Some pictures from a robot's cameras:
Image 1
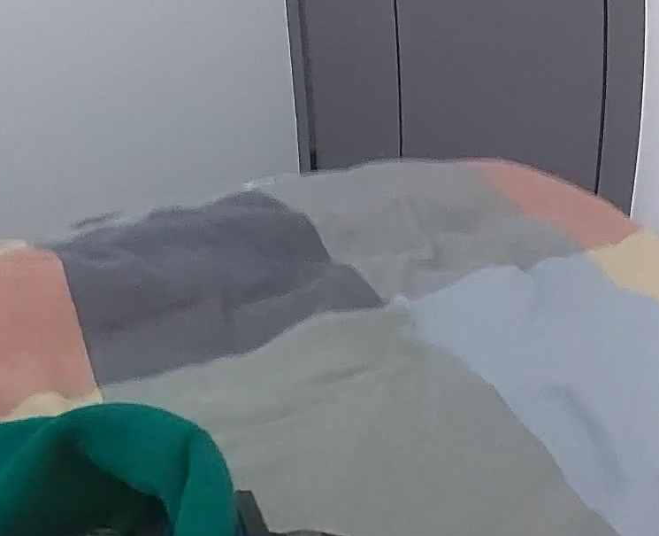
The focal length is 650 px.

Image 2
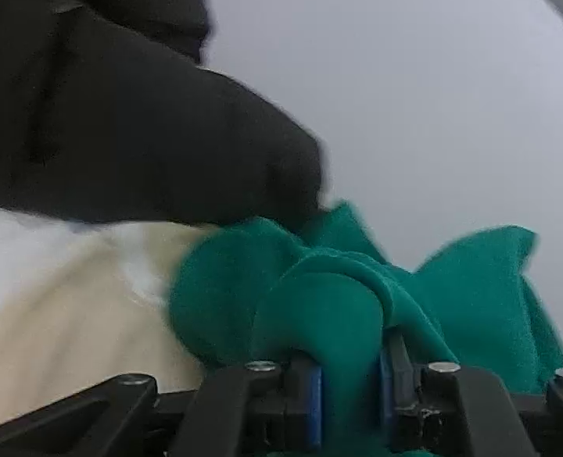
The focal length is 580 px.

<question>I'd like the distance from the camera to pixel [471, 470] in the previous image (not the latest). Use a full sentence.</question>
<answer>The z-distance from the camera to pixel [471, 470] in the previous image (not the latest) is 9.3 inches.</answer>
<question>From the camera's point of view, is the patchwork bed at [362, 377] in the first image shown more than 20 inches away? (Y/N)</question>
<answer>N</answer>
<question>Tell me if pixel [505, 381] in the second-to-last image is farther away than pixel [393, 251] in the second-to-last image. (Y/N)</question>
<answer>N</answer>
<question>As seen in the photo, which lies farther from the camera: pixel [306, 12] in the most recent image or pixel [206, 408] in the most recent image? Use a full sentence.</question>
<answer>Checking pixel [306, 12] in the most recent image against pixel [206, 408] in the most recent image, the farther from the camera turns out to be pixel [306, 12] in the most recent image.</answer>
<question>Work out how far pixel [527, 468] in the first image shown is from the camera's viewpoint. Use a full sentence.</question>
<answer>The distance from the camera to pixel [527, 468] in the first image shown is 9.3 inches.</answer>
